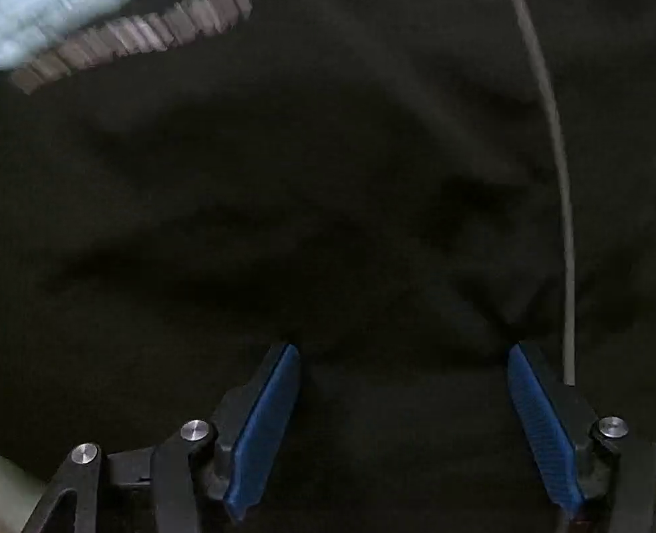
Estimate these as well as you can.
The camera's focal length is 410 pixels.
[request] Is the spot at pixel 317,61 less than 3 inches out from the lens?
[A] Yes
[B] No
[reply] B
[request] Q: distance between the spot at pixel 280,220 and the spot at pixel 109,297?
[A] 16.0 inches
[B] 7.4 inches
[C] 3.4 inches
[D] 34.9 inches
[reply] C
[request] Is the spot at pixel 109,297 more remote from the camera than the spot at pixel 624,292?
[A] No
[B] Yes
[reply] B
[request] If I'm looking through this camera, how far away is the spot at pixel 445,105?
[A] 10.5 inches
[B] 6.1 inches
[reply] B
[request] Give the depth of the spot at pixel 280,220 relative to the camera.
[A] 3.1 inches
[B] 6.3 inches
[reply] B
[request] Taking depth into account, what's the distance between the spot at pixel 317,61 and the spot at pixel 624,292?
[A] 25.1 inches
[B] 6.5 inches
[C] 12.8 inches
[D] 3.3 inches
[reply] B
